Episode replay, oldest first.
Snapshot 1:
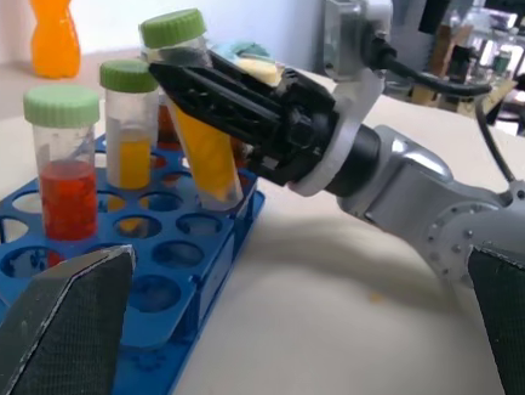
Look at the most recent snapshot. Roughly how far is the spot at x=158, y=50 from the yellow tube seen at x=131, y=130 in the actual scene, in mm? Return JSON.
{"result_mm": 58}
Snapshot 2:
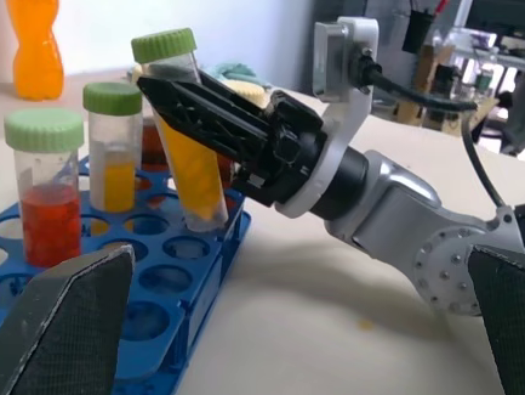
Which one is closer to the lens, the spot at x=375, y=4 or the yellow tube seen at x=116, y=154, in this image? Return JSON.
{"result": "yellow tube seen at x=116, y=154"}
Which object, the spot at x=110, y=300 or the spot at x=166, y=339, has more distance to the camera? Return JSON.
{"result": "spot at x=166, y=339"}
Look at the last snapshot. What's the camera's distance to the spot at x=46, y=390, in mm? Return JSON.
{"result_mm": 62}
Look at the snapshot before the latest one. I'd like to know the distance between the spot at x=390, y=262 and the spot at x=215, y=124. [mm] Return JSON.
{"result_mm": 168}
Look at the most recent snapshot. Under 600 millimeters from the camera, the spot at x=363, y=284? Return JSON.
{"result": true}
